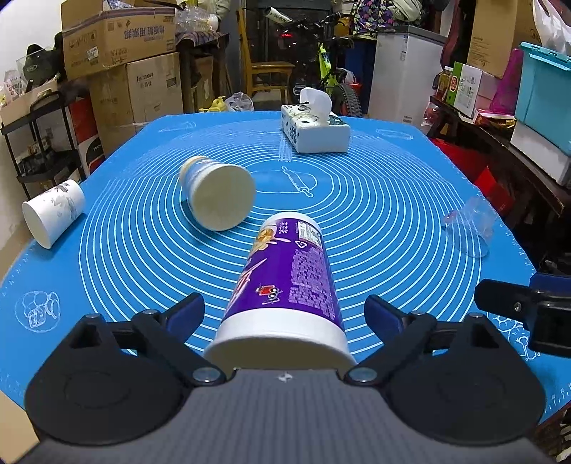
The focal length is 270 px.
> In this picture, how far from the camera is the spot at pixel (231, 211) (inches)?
10.1 inches
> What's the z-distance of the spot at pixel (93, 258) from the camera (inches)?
9.0 inches
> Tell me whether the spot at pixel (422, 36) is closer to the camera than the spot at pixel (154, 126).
nope
